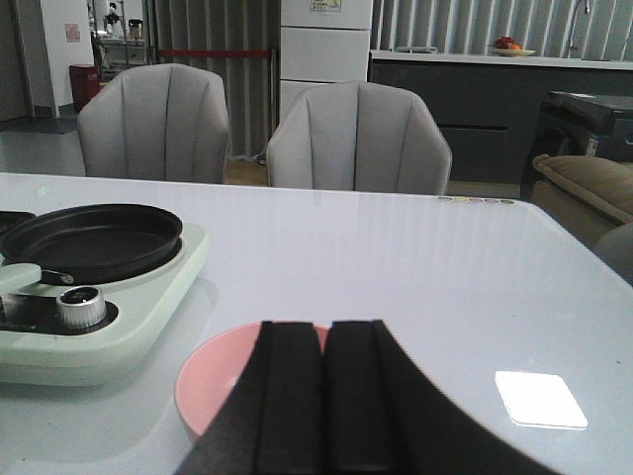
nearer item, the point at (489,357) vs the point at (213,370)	The point at (213,370).
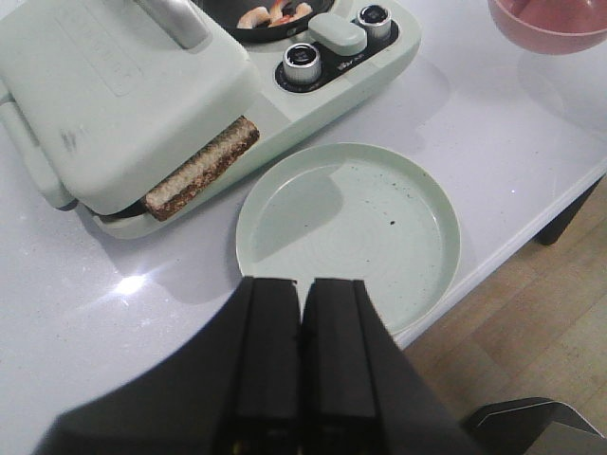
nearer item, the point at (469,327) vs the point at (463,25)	The point at (463,25).
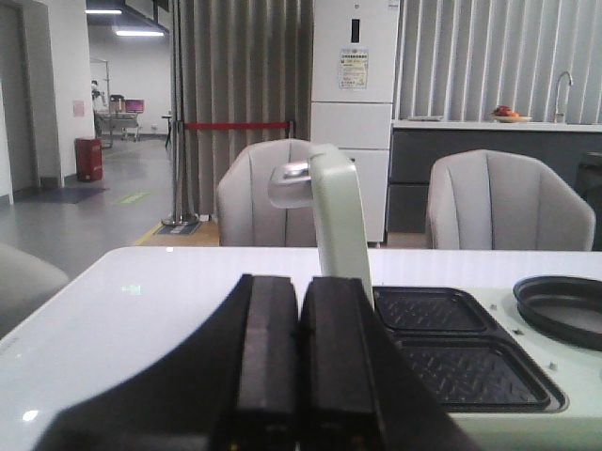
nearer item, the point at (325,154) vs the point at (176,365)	The point at (176,365).
